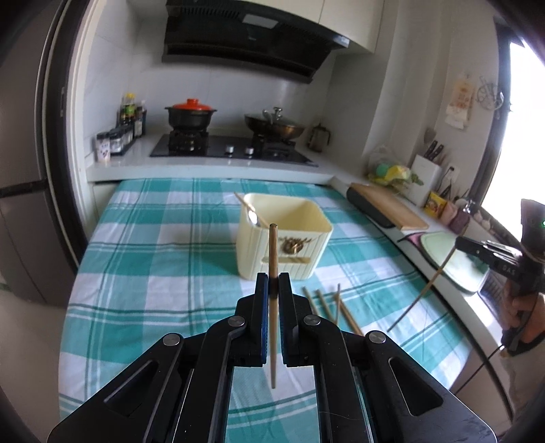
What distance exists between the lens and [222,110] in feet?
3.60

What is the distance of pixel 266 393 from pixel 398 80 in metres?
1.36

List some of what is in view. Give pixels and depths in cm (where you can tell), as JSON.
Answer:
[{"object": "knife block", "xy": [425, 173], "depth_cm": 82.9}, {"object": "stove", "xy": [231, 149], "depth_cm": 83.0}, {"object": "cream utensil holder", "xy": [285, 239], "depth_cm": 35.0}, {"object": "wooden chopstick", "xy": [273, 252]}, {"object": "teal checked tablecloth", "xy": [163, 259], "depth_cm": 38.7}]

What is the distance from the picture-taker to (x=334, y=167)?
104.3cm

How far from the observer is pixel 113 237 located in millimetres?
395

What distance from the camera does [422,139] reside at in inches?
33.72

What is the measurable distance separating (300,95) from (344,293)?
125.8 cm

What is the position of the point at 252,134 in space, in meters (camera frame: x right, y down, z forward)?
(-0.117, -0.574, 1.236)

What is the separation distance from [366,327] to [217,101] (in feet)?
4.15

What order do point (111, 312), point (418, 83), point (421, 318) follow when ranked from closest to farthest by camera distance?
point (111, 312), point (421, 318), point (418, 83)

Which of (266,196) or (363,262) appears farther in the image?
(363,262)

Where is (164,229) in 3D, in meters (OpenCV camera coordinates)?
(-0.257, 0.009, 0.463)

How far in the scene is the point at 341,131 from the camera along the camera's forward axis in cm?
113.7

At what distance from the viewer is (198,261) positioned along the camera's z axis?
40.9 cm

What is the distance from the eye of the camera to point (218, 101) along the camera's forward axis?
105.4 cm

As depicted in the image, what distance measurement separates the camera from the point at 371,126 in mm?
922

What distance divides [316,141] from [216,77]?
29.80 inches

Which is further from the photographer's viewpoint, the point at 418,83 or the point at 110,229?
the point at 418,83
